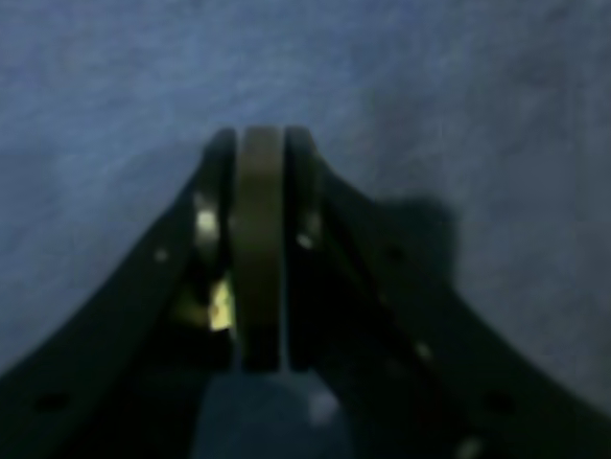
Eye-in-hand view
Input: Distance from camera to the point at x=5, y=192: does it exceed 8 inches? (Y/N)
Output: N.
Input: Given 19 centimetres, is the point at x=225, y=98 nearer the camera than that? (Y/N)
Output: Y.
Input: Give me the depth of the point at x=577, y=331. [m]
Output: 0.128 metres.
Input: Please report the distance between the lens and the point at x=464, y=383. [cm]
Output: 6.1 centimetres.
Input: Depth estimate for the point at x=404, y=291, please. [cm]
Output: 7.5 centimetres.
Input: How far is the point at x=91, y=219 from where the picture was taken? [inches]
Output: 5.5 inches.
